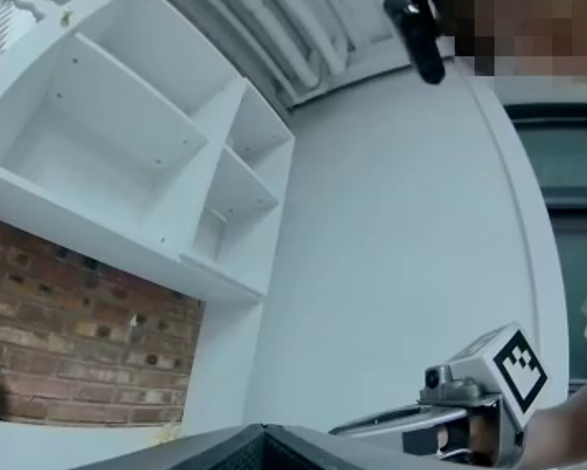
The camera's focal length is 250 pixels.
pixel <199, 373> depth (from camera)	65 cm.
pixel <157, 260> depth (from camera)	47 cm.
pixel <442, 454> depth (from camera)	12 cm.
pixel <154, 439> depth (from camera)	47 cm.
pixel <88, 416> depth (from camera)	40 cm.
